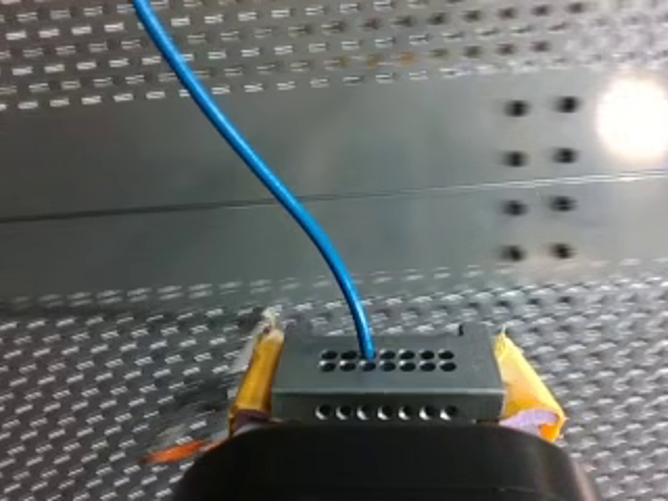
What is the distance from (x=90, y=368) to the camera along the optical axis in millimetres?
440

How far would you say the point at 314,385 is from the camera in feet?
0.36

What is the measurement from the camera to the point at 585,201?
38.7 cm

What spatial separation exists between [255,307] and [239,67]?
0.15 metres

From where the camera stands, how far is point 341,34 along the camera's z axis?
37.9cm

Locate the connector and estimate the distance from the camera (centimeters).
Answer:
[389,391], 10.7 centimeters

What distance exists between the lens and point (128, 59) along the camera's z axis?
0.39 m

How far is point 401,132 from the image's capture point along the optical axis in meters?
0.39

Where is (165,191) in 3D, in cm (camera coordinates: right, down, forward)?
(-10.6, -3.8, 40.9)

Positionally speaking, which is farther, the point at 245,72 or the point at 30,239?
the point at 30,239

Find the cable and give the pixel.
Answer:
(247, 157)

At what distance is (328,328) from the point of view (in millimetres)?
421

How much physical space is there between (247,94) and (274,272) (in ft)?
0.37

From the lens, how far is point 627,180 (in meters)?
0.38

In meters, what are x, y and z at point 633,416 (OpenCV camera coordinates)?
(0.205, 0.114, 0.417)

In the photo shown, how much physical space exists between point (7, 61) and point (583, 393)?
1.387 feet

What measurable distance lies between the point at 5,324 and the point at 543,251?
360 millimetres

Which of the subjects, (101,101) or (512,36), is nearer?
(512,36)

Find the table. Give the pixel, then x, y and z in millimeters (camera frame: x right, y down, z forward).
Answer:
(610,345), at (185, 63, 408)

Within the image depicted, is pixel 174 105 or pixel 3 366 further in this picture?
pixel 3 366
